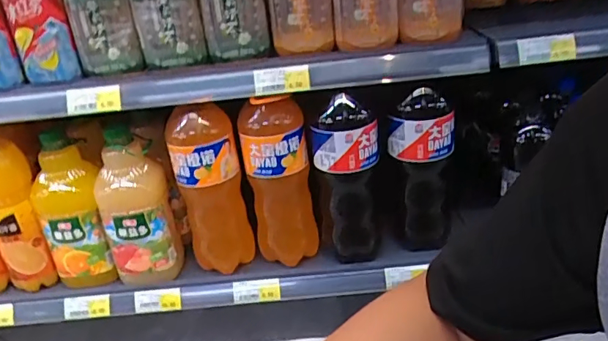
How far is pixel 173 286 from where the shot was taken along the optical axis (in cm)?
89.7

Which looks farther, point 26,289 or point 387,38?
point 26,289

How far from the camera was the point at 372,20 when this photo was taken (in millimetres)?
698

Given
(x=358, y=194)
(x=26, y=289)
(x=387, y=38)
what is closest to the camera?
(x=387, y=38)

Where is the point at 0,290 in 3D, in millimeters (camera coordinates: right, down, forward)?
(-567, 224, 924)

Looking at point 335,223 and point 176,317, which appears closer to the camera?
point 335,223

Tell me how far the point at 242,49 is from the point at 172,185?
325 millimetres

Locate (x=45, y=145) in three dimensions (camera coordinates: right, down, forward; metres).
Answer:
(-0.442, -0.043, 0.845)

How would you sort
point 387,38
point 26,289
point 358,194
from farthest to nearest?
point 26,289 → point 358,194 → point 387,38

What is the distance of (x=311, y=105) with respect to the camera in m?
0.76

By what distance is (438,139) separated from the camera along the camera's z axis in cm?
77.1

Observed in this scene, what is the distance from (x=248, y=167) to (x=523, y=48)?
0.45 meters

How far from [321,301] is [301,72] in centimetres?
42.0

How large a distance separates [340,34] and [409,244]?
427mm

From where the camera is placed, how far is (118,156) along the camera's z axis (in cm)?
80.0

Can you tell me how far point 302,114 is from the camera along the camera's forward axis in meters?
0.78

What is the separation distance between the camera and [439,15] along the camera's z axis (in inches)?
27.47

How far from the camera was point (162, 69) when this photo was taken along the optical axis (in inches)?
29.62

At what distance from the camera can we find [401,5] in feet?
2.31

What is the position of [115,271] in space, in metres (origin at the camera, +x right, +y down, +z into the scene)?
(-0.348, 0.186, 0.914)

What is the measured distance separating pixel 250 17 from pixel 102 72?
9.63 inches

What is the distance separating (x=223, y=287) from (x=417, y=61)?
0.52 meters

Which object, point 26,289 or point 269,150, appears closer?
point 269,150
